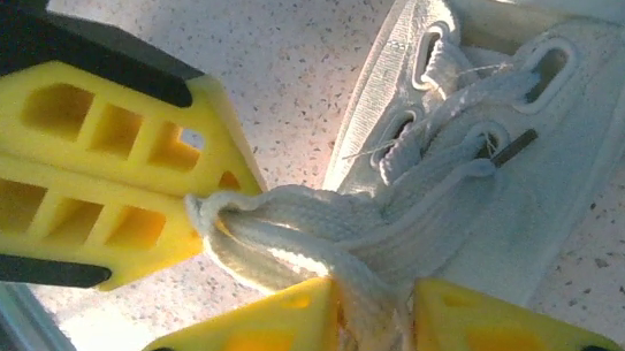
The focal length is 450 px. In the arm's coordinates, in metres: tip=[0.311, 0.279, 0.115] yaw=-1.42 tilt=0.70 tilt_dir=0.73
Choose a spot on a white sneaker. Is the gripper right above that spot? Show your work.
White sneaker: pixel (498, 99)
Where the gripper would land: (375, 300)
Gap right in the picture ≈ 0.020 m
Gap up in the picture ≈ 0.046 m
Picture right, in the arm's axes = (cos(yaw), sin(yaw)) = (cos(-1.42), sin(-1.42)) = (0.150, -0.989)
Picture up, in the arm's axes = (-sin(yaw), cos(yaw)) = (0.989, 0.150)
Move = gap right × picture right + gap up × picture up = 0.020 × (0.150, -0.989) + 0.046 × (0.989, 0.150) = (0.048, -0.013) m
New position = tip + move = (0.311, 0.279) + (0.048, -0.013) = (0.359, 0.266) m
Distance to move = √(0.048² + (-0.013)²) = 0.050 m
Lined up (within 0.02 m)? 0.050 ≥ 0.02, so no
